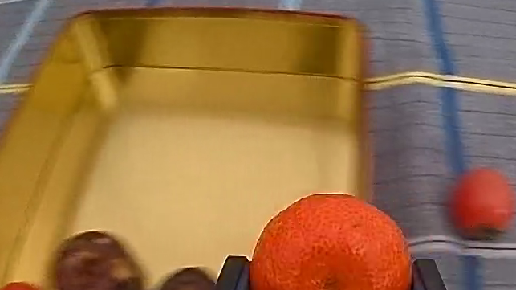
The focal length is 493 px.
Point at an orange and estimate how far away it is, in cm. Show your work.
Pixel: (330, 272)
Endpoints: (249, 274), (411, 274)
Span in pixels = 411 - 249 = 162 px
Physical span ~ 3.7 cm
Depth = focal length * physical span / span in pixels = 493 * 3.7 / 162 = 11.3 cm
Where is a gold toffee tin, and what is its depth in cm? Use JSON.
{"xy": [198, 113], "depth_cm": 27.7}
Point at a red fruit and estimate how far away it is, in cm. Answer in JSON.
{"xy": [479, 203], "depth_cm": 21.9}
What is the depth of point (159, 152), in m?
0.26
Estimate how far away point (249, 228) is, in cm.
23.7
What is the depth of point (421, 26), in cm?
33.1
